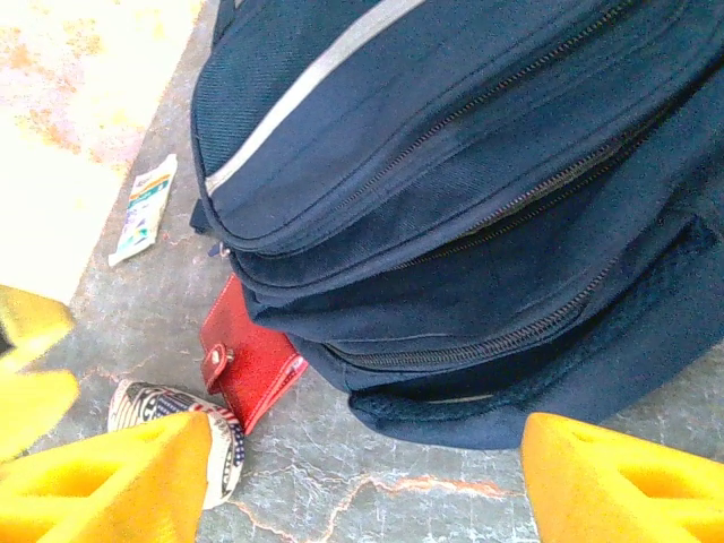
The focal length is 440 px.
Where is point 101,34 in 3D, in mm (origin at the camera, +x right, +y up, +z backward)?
(-367, 322, -605)

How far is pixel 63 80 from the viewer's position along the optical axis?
582mm

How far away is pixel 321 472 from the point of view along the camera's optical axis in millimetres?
253

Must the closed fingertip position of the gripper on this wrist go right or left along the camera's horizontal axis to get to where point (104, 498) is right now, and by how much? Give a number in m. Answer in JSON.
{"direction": "left", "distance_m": 0.036}

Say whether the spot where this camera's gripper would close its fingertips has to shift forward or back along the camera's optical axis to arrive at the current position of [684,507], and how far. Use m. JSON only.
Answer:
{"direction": "back", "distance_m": 0.035}

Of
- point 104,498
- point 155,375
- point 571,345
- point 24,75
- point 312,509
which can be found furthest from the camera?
point 24,75

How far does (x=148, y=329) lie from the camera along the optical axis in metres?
0.420

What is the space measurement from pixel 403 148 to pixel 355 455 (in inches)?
6.63

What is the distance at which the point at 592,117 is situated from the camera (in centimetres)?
14.9

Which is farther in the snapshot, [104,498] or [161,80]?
[161,80]

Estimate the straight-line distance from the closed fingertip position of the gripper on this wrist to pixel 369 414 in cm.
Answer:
10.2

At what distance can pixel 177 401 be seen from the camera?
0.991 ft

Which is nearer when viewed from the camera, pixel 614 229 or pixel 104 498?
pixel 104 498

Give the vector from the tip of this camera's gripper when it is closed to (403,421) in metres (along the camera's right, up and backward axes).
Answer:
(0.015, -0.029, -0.091)

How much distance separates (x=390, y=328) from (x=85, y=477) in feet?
0.415

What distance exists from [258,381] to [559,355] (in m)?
0.193

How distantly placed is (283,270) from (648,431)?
6.61 inches

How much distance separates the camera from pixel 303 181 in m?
0.196

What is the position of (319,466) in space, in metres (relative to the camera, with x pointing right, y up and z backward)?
(-0.027, -0.115, -0.255)

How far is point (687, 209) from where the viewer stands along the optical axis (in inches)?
5.88

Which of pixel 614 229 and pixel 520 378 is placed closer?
pixel 614 229

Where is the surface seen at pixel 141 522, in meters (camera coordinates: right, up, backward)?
(-0.034, -0.039, -0.067)

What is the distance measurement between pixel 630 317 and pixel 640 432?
2.02 inches

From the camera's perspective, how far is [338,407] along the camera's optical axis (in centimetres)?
26.1

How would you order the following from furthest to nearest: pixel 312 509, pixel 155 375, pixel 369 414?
1. pixel 155 375
2. pixel 312 509
3. pixel 369 414

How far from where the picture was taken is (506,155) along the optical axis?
0.521ft

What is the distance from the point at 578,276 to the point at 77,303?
58.5cm
